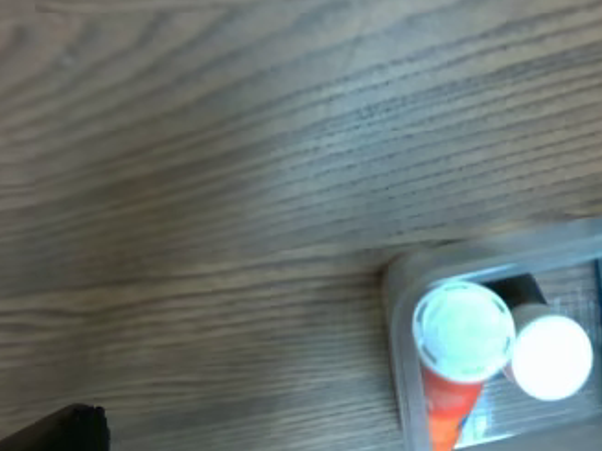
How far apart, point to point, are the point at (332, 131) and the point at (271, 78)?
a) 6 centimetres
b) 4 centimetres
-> b
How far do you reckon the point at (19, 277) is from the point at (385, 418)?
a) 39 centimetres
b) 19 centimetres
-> b
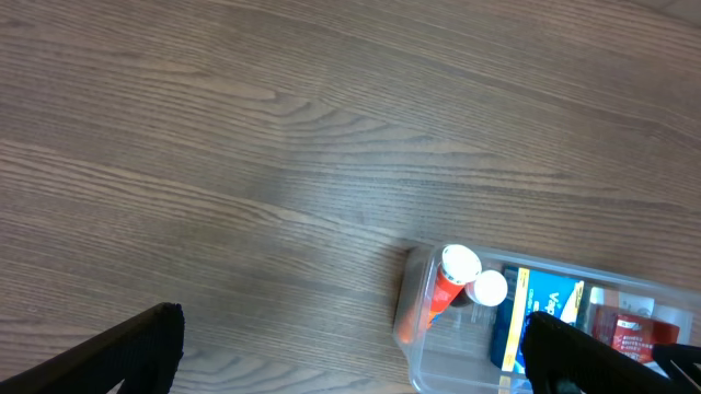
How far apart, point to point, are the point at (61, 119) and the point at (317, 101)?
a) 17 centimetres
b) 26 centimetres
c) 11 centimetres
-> b
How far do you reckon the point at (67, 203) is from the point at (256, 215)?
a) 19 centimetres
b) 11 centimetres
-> a
